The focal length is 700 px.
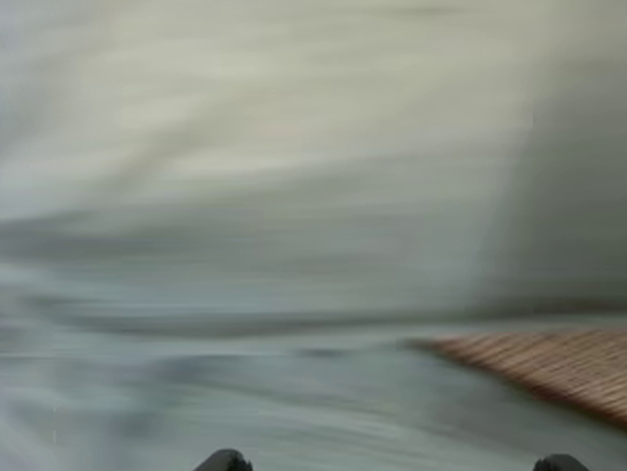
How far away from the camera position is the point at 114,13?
30.3 cm

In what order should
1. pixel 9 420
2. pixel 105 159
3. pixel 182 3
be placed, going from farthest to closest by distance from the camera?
1. pixel 9 420
2. pixel 105 159
3. pixel 182 3

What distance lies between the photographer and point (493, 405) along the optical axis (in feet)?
0.928

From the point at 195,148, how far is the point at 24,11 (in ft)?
0.322

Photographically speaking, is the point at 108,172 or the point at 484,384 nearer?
the point at 484,384

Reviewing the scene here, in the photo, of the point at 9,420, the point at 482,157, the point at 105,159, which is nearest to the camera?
the point at 482,157

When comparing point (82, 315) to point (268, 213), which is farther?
point (82, 315)

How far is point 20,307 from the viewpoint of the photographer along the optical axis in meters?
0.351

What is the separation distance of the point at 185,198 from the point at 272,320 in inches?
2.57

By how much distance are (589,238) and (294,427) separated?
15.4cm

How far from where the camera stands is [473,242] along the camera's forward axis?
0.892 feet

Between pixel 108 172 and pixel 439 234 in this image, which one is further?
pixel 108 172

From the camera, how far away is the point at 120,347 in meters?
0.337

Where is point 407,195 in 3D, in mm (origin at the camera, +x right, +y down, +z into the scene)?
(38, -16, 277)

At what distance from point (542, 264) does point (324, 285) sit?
0.091 meters

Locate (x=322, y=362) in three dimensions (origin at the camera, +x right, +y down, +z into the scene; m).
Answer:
(0.005, 0.056, 0.305)

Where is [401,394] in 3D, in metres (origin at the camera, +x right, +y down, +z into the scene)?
(0.038, 0.068, 0.296)

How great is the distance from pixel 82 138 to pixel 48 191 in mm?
32

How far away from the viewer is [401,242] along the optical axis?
282mm

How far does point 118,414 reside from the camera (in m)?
0.346

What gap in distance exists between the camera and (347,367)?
0.301 m

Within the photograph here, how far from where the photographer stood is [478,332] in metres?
0.279

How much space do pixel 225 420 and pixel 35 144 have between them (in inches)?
6.02
